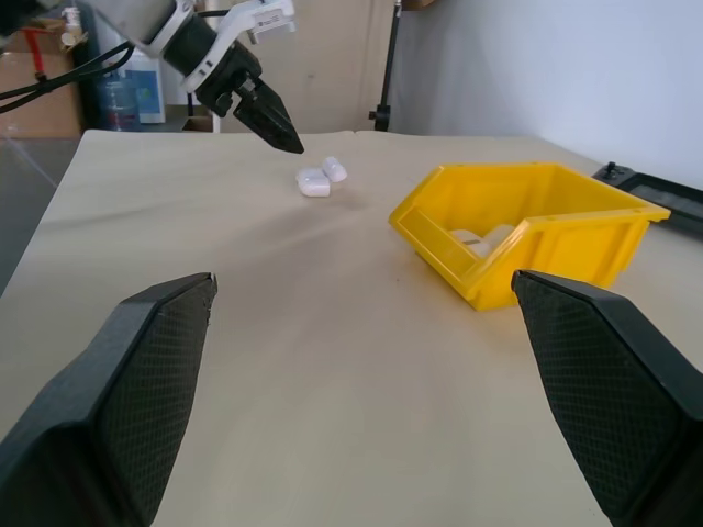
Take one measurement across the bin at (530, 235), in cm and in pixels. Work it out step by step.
Real size ≈ 19.0 cm
Edges: (407, 239), (644, 232)
Size in pixels = √((644 − 407)² + (239 − 232)²) = 237 px
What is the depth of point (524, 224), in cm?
29.3
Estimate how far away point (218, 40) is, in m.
0.361
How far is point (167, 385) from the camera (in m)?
0.073
